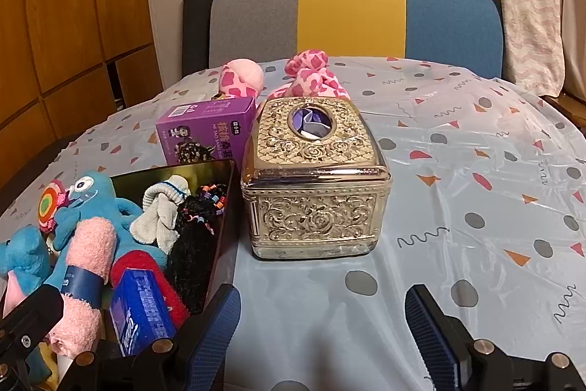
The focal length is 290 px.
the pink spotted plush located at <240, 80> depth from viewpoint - 14.8 inches
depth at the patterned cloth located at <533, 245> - 10.7 inches
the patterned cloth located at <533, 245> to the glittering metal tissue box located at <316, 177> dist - 10.6 inches
